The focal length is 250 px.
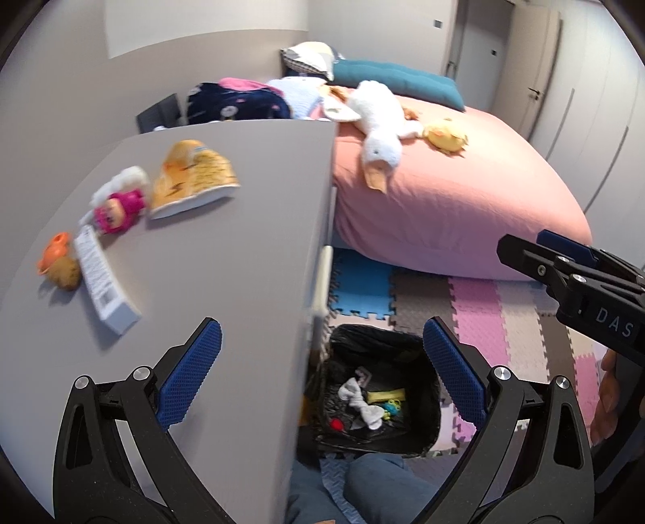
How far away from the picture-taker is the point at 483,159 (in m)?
0.971

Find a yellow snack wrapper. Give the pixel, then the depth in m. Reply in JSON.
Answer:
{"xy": [193, 177], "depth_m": 0.232}

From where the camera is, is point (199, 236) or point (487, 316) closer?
point (199, 236)

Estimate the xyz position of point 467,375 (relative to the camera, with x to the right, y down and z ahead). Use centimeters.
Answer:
(4.9, 4.1, 6.8)

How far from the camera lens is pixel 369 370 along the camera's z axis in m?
0.803

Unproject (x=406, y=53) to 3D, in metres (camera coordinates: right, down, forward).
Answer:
(0.919, -2.267, 1.963)

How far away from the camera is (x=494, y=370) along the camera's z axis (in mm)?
64

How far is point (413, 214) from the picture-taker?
2.763 ft

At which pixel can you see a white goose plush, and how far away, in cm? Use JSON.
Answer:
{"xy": [378, 121], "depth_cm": 87.0}

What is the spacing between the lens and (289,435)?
5.33 inches

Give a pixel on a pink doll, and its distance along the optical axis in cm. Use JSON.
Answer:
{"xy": [117, 209], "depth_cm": 19.5}

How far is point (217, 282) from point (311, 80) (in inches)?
63.59

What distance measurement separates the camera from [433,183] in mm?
804

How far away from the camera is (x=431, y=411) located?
1.903 feet

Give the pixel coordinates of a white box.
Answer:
[103,278]

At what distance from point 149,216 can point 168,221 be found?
35 mm

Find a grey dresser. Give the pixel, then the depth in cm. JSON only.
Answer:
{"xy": [225, 282], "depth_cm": 18.5}

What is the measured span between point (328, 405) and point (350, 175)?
0.775m

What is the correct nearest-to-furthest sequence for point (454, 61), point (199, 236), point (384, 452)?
point (199, 236) < point (384, 452) < point (454, 61)

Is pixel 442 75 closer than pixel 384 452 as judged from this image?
No

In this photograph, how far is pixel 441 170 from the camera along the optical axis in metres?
0.849

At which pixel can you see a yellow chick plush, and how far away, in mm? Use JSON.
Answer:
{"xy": [445, 137], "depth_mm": 926}

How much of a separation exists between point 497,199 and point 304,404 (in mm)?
1043
